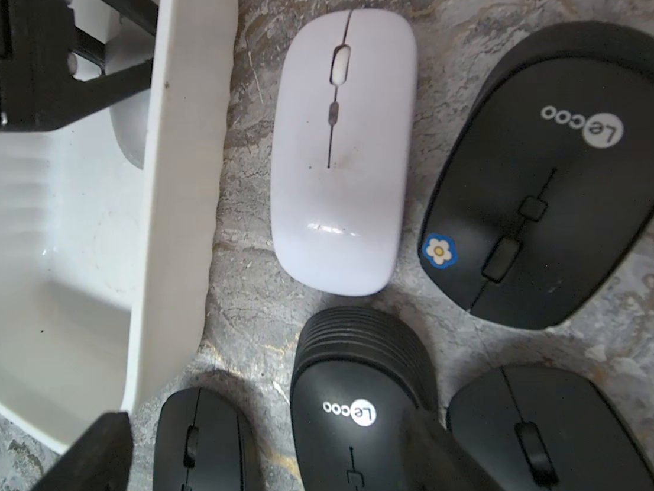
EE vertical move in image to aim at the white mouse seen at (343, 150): up
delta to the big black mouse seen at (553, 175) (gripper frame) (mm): right by 87, then up by 41, then forward by 51
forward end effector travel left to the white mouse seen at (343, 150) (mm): 86
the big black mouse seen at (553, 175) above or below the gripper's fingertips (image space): above
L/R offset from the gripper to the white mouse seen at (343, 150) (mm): right by 28
